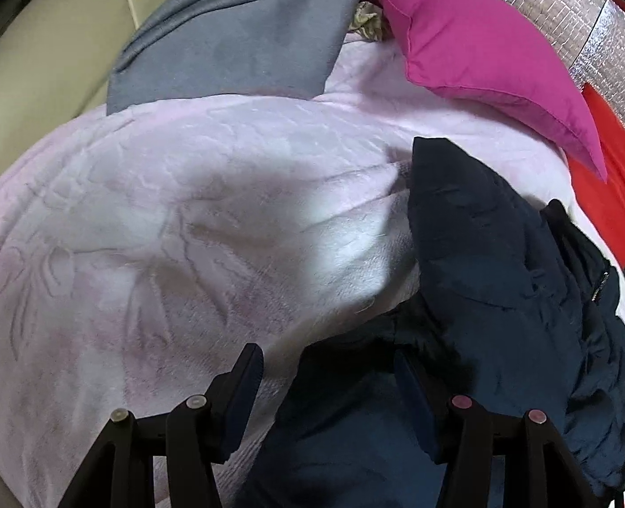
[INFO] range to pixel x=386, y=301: 6.1 in
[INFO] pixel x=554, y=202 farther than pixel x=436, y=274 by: 4.5 in
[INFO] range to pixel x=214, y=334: 5.1 in
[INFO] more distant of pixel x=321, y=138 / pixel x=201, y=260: pixel x=321, y=138
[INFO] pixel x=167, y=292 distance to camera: 5.4 in
